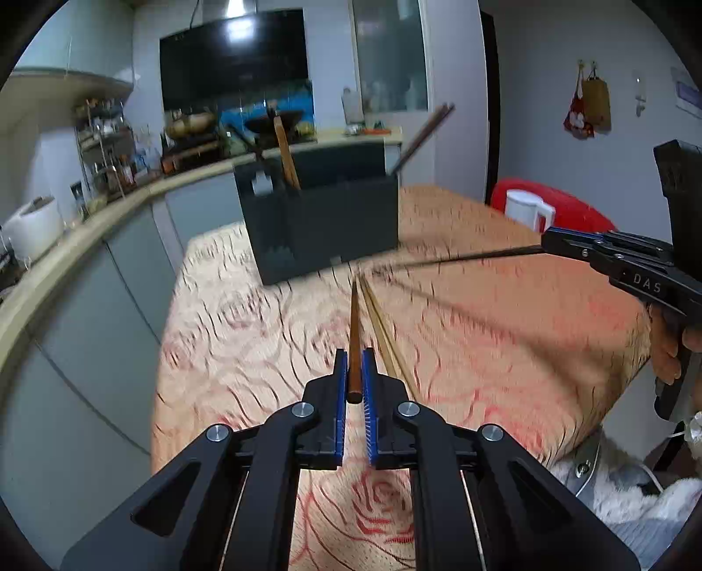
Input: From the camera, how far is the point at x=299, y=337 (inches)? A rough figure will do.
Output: 11 inches, roughly.
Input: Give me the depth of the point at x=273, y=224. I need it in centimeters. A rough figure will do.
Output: Depth: 31 centimeters.
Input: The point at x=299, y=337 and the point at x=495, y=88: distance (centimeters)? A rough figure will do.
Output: Looks like 256 centimeters.
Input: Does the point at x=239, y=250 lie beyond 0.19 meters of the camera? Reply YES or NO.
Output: YES
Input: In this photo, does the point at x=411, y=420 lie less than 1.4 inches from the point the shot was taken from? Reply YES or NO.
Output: NO
